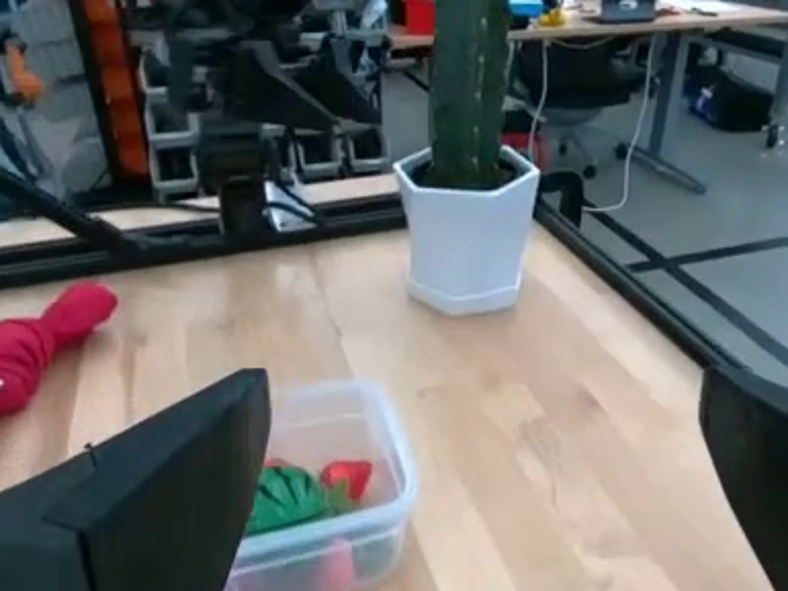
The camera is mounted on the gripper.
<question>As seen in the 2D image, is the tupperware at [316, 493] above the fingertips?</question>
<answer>no</answer>
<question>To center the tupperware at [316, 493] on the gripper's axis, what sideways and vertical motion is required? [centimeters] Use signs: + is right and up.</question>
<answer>[-7.6, -21.5]</answer>
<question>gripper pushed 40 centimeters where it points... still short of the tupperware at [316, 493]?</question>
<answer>no</answer>
